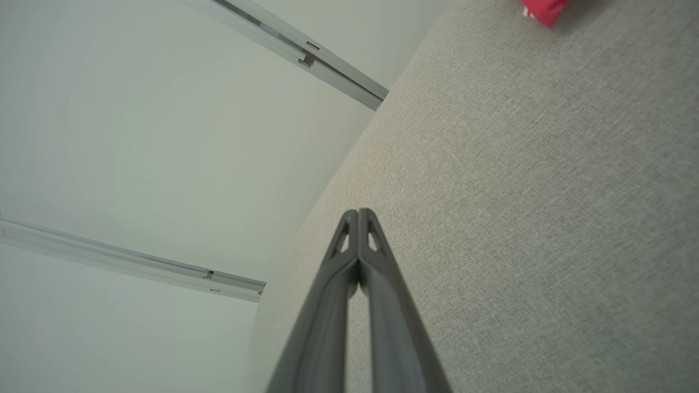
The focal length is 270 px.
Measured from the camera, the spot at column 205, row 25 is 25.4 inches away.
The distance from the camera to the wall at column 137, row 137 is 31.6 inches.
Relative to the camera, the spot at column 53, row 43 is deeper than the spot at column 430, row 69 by 11.3 inches.
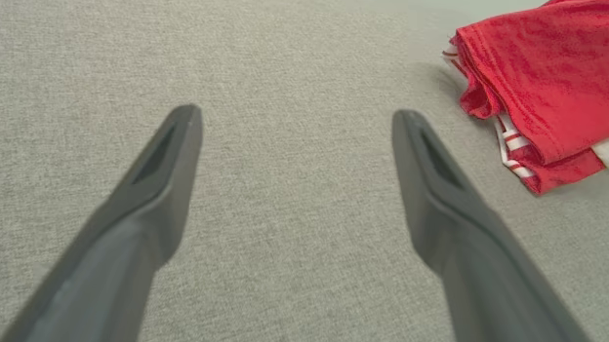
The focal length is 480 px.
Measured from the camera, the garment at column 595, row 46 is 14.7 inches away.
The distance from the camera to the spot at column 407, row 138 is 3.8 inches.
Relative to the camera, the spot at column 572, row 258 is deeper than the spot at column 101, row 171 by 4.7 inches.
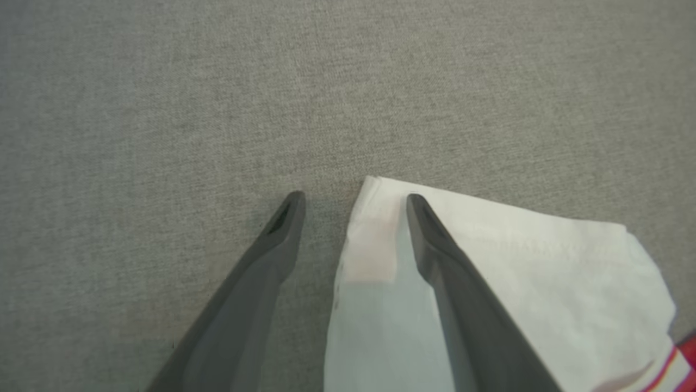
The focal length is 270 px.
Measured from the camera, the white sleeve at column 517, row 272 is 4.3 inches away.
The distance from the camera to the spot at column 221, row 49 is 4.7 inches.
